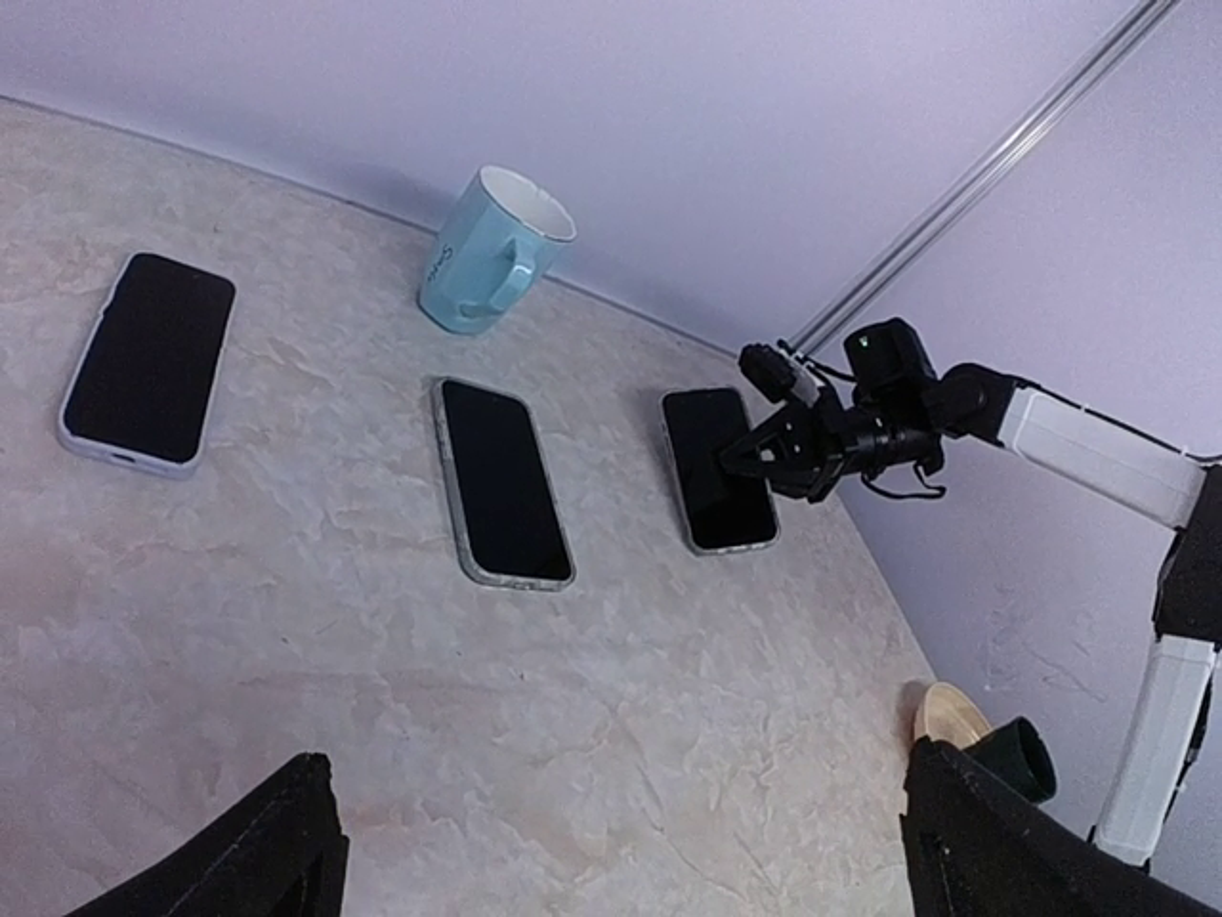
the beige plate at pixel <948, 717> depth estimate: 609 mm
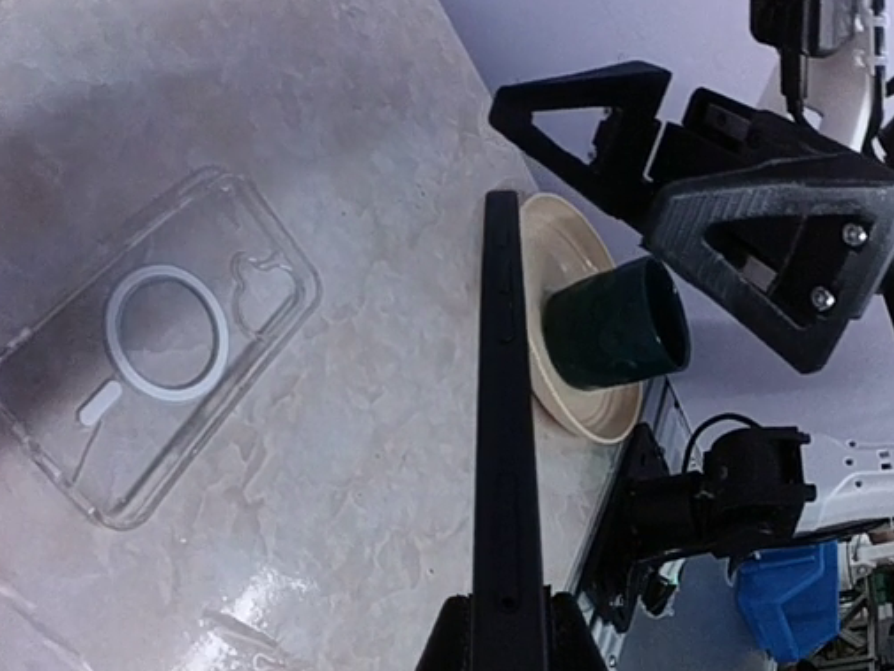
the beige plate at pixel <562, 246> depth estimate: 516 mm
